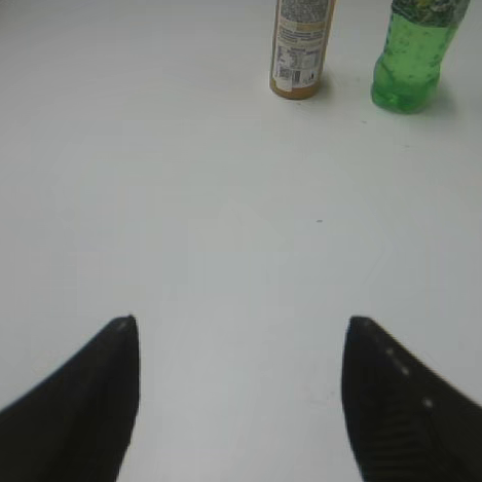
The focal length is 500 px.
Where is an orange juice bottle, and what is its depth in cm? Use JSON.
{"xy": [300, 45], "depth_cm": 46.7}
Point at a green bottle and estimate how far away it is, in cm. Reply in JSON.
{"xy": [411, 51], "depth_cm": 45.2}
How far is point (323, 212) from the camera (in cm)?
42.8
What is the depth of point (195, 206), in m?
0.432
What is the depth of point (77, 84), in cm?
53.2
